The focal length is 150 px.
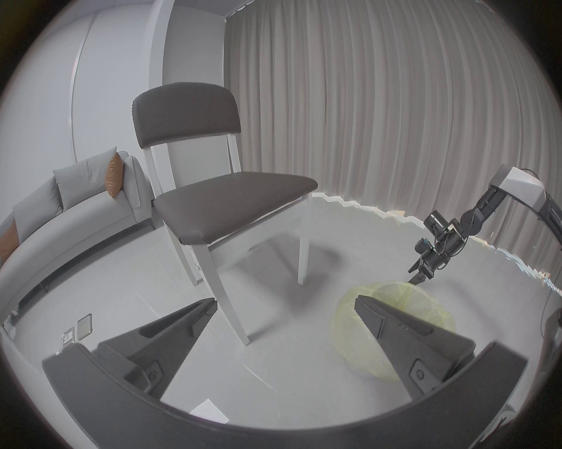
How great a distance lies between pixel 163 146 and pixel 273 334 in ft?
4.770

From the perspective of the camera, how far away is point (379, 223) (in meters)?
1.091

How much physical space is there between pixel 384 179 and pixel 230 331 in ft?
4.957

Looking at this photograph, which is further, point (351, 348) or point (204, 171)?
point (204, 171)

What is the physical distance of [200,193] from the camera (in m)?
0.344

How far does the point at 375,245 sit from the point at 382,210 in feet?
1.911

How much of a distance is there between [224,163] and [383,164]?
210.9 centimetres

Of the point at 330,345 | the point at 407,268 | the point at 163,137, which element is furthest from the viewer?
the point at 407,268

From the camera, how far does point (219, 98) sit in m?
0.440

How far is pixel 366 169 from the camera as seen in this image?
1.229 m

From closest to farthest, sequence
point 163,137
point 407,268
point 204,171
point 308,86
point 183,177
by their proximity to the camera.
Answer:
point 163,137 → point 407,268 → point 308,86 → point 183,177 → point 204,171

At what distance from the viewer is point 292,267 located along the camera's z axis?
0.733 meters

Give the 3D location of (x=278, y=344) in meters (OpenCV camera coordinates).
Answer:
(-0.012, 0.393, 0.418)

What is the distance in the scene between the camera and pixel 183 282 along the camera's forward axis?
24.78 inches

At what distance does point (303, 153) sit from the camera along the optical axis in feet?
5.137

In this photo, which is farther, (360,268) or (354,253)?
(354,253)

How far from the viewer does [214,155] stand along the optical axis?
2.006 metres

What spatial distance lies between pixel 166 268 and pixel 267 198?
79.6 cm

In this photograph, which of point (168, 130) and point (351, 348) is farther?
point (168, 130)

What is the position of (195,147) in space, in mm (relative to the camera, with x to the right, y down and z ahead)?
(-1167, -1055, 1755)

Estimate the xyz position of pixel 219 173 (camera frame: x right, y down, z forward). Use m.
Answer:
(-0.950, -0.789, 2.156)

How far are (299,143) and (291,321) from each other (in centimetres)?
160.4

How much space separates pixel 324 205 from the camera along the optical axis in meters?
1.399
